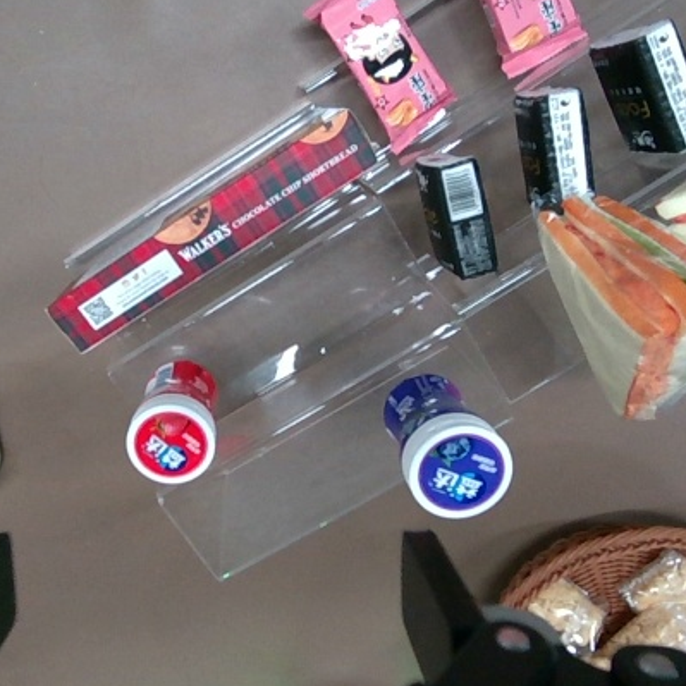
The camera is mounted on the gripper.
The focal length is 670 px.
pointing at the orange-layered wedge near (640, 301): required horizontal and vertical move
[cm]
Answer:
19.8 centimeters right / 3.6 centimeters up
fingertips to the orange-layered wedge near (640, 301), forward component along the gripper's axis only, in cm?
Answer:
approx. 17.5 centimeters
